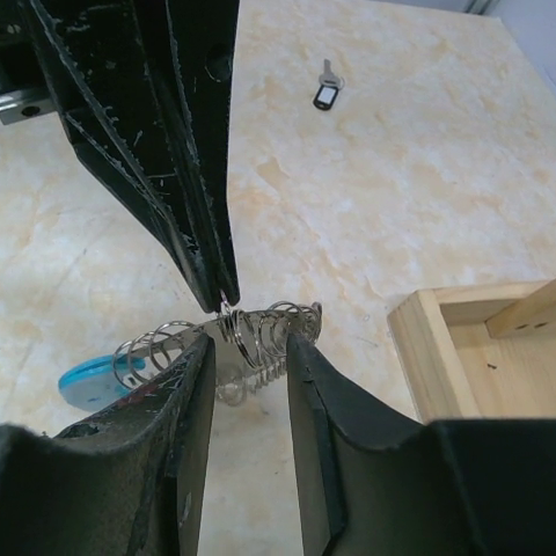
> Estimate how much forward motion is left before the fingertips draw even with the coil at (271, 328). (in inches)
0.8 in
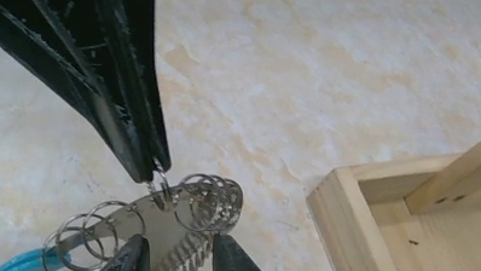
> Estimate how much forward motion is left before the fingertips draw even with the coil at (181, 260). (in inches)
0.8 in
